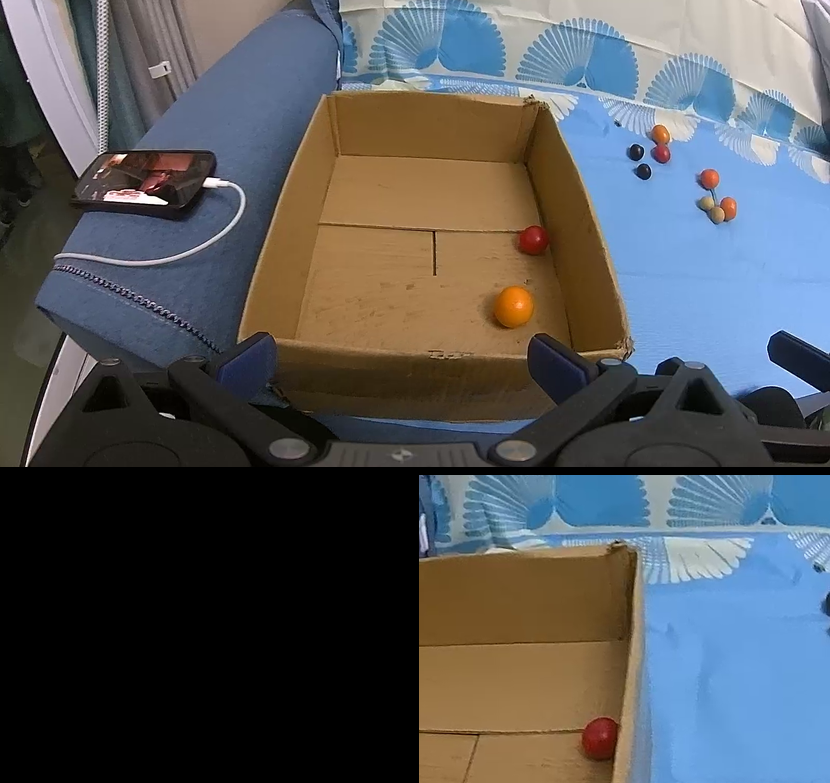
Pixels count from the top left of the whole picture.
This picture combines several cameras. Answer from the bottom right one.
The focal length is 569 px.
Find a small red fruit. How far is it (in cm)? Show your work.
Location: (600, 737)
Opposite edges: (596, 761), (601, 716)
Span in the image = sqrt((601 - 596)^2 + (761 - 716)^2) = 45 px
Real span ≈ 3.5 cm
Distance from the camera = focal length * real span / span in the image = 569 * 3.5 / 45 = 44.3 cm
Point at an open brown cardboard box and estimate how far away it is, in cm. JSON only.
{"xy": [466, 705], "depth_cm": 50.8}
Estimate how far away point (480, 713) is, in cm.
49.9
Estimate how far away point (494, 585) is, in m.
0.539
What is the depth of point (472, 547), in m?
0.804
